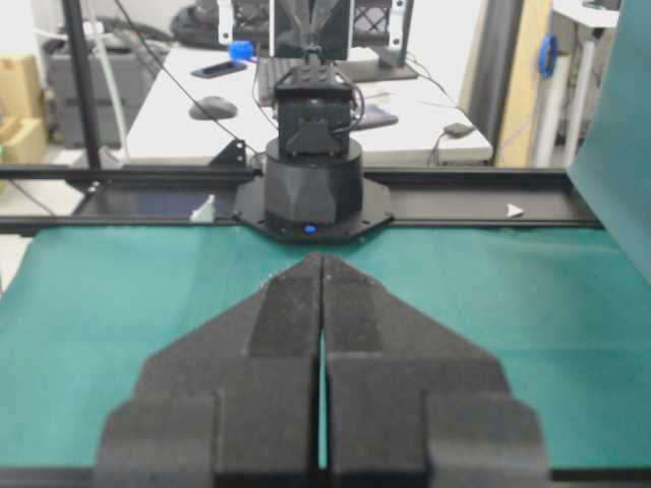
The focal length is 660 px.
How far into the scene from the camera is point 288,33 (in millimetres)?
720

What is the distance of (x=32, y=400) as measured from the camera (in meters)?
0.545

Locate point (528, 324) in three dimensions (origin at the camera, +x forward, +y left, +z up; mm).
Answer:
(654, -205, -71)

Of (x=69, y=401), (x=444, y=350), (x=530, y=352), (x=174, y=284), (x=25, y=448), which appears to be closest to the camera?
(x=444, y=350)

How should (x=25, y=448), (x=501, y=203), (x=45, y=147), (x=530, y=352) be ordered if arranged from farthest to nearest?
(x=45, y=147)
(x=501, y=203)
(x=530, y=352)
(x=25, y=448)

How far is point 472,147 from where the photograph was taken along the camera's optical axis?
1113 mm

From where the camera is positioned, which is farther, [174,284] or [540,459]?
[174,284]

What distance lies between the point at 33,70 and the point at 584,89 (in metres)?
2.516

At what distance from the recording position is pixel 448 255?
2.535 ft

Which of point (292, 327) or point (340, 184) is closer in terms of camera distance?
point (292, 327)

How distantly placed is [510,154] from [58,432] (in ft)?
5.315

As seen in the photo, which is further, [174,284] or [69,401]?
[174,284]

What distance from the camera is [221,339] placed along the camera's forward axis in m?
0.102

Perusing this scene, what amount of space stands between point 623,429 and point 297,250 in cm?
39.1

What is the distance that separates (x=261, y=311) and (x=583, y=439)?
47.7cm

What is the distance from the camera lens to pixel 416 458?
0.254 ft

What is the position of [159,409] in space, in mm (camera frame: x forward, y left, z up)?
(81, 20, -19)

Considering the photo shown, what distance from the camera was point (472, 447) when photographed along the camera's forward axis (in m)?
0.078

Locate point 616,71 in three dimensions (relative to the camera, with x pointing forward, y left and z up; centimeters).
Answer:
(74.8, -33.5, 20.6)

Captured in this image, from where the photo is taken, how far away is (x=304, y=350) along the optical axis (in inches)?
4.02

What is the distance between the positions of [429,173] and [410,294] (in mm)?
307

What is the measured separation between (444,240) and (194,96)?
71.6 centimetres

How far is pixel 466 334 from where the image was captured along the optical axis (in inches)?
25.06
